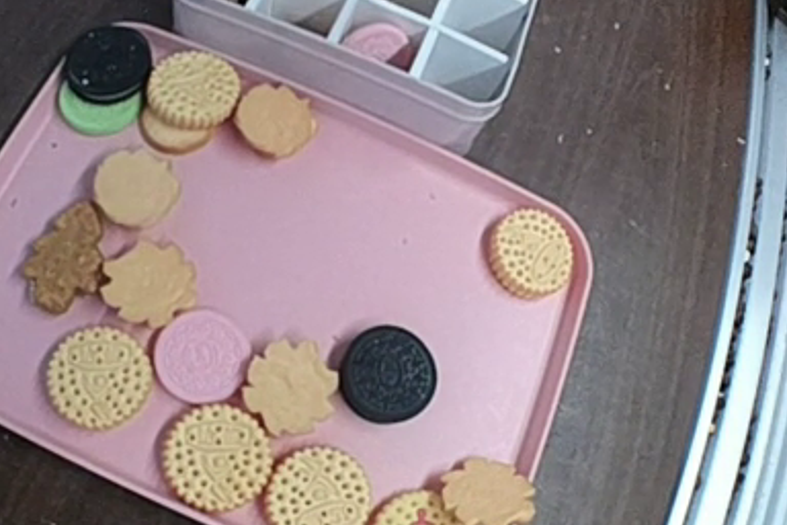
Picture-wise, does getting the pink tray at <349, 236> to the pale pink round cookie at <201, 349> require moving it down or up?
down

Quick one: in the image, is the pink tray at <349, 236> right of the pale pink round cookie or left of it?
right

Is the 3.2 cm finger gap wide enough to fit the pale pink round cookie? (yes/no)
no

